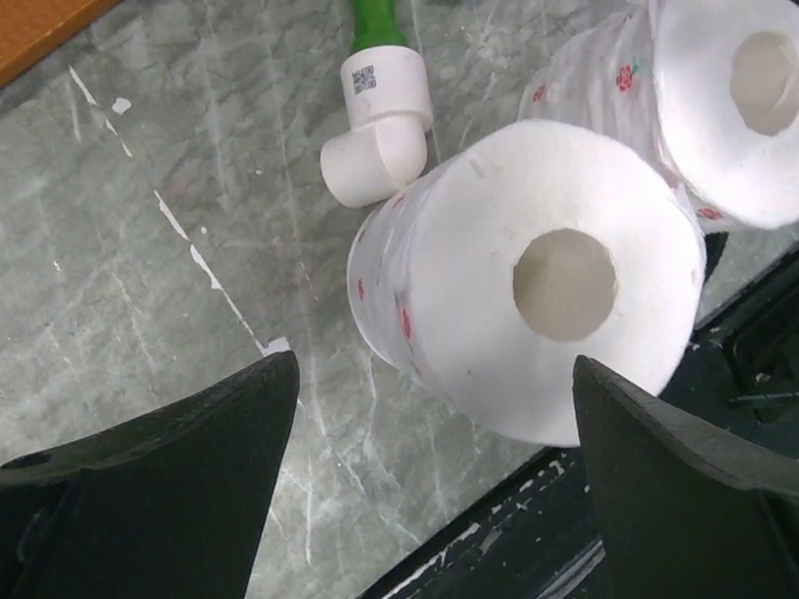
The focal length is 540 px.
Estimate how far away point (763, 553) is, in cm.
6.1
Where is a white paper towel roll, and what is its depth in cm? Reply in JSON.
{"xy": [524, 267], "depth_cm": 17.7}
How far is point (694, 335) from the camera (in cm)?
35.2
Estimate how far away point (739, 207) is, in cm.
20.3
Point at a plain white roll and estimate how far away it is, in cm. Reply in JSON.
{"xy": [755, 69], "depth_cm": 20.9}
